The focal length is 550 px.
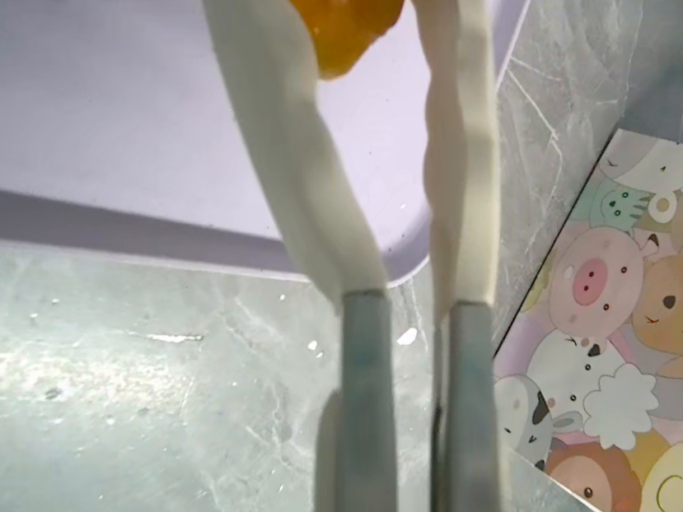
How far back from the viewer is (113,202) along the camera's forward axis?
159mm

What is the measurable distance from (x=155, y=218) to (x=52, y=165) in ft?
0.097

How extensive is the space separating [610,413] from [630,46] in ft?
0.706

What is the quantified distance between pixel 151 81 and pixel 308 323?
0.353 feet

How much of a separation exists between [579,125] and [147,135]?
26.1cm

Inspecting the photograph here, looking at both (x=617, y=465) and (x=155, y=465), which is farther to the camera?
(x=617, y=465)

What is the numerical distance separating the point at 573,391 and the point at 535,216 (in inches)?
3.92

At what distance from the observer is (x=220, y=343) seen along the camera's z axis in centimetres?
20.3

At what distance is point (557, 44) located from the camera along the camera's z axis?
277 mm

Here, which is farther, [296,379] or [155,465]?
[296,379]

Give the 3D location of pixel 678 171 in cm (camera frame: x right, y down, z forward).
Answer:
(20.9, -4.9, 31.5)

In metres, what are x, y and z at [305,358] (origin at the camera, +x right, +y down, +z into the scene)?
(-0.013, 0.040, 0.233)

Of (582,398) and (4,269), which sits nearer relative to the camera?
(4,269)

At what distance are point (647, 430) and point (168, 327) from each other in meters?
0.244

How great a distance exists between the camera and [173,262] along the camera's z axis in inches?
6.55

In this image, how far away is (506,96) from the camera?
0.262m

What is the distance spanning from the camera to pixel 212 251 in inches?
7.03

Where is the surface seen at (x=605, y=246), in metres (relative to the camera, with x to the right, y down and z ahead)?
(0.165, -0.005, 0.325)

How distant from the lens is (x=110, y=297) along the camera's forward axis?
0.172 m

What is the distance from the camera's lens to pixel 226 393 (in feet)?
0.697

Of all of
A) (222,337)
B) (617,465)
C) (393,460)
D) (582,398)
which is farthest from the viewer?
(582,398)

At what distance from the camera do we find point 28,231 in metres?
0.143

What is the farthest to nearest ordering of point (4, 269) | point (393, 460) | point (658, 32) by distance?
point (658, 32) > point (4, 269) > point (393, 460)
